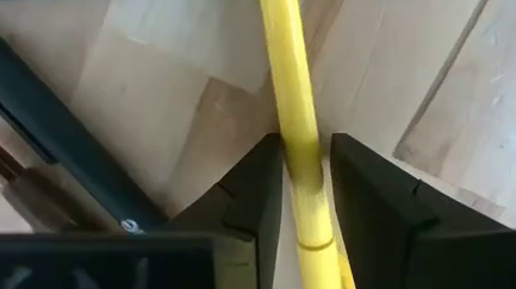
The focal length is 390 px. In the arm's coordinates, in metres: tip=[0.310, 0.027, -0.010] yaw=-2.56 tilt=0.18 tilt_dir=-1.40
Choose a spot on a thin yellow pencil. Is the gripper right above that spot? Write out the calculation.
Thin yellow pencil: at (294, 102)
Where the gripper would land: (315, 155)
Gap right in the image ~ -0.006 m
Gap up in the image ~ 0.017 m
Image right, in the arm's axes = (cos(yaw), sin(yaw)) = (cos(-2.56), sin(-2.56)) = (-0.836, -0.549)
Image up, in the arm's axes = (-sin(yaw), cos(yaw)) = (0.549, -0.836)
Move = gap right * image right + gap up * image up = -0.006 * (-0.836, -0.549) + 0.017 * (0.549, -0.836) = (0.014, -0.011) m
Target = tip + move = (0.310, 0.027) + (0.014, -0.011) = (0.324, 0.016) m
Length of the move = sqrt(0.014**2 + (-0.011)**2) = 0.018 m
Lined up (within 0.02 m)? 0.018 < 0.02, so yes
